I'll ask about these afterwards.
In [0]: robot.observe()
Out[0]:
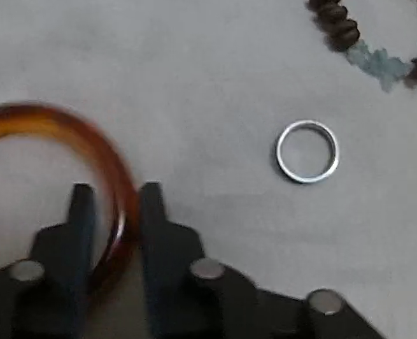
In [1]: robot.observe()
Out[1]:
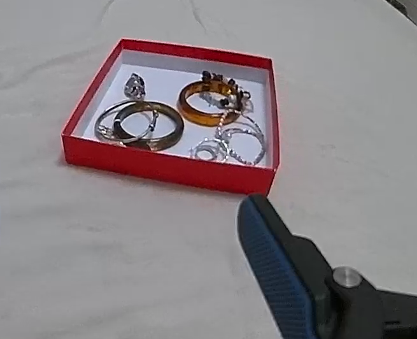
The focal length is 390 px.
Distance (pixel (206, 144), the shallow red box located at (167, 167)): 7.4 cm
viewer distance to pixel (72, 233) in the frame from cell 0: 9.3 cm
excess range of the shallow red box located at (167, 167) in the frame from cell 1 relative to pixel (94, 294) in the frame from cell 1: 7.6 cm
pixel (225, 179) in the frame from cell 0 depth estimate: 11.7 cm
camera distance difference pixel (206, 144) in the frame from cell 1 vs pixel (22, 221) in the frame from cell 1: 10.7 cm
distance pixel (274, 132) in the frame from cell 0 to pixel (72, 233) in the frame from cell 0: 6.8 cm
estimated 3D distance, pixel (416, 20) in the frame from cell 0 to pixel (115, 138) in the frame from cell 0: 13.1 cm
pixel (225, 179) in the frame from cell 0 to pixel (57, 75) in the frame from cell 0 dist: 6.8 cm
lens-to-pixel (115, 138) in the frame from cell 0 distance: 11.9 cm
